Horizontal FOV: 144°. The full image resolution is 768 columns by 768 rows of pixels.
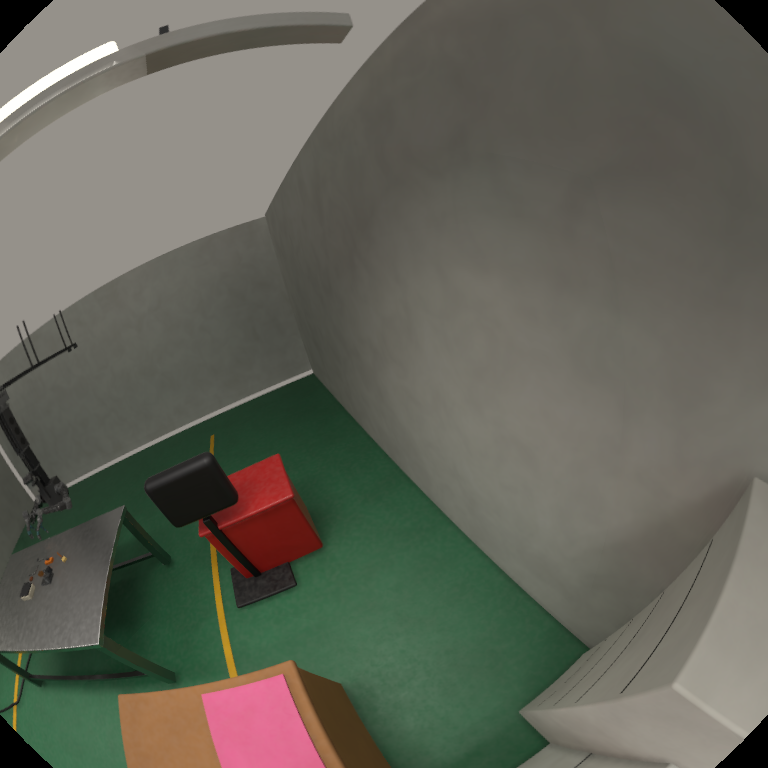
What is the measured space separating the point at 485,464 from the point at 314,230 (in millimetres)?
2424

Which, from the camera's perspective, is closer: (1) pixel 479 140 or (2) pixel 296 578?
(1) pixel 479 140

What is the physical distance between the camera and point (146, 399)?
4.679m

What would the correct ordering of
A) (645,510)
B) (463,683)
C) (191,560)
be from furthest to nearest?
(191,560), (463,683), (645,510)

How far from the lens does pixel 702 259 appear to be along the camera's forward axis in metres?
0.363

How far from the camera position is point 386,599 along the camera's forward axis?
185.8 cm

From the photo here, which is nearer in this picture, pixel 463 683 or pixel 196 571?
pixel 463 683

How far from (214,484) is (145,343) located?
445.9 centimetres

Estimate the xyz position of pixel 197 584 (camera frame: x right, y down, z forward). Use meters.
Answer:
(-1.780, 1.913, 2.087)

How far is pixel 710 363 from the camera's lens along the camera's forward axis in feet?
1.393

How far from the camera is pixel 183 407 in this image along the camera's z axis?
16.763 ft

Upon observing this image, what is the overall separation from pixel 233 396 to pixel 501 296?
18.710 feet

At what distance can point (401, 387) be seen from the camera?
222.3cm

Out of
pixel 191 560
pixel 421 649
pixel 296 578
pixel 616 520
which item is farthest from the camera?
pixel 191 560

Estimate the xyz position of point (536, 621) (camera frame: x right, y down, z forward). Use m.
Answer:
(1.008, 1.571, 1.409)

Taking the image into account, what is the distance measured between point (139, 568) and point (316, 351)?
401.0cm

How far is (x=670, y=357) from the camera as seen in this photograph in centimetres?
53.1

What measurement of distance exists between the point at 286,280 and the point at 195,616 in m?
4.884

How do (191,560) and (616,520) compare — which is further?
(191,560)

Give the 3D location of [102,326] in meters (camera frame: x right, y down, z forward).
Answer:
(-5.171, -1.056, 3.847)

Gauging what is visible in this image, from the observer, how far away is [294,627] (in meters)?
1.715

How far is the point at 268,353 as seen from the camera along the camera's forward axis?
5640mm

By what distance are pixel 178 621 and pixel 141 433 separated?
4.498 meters
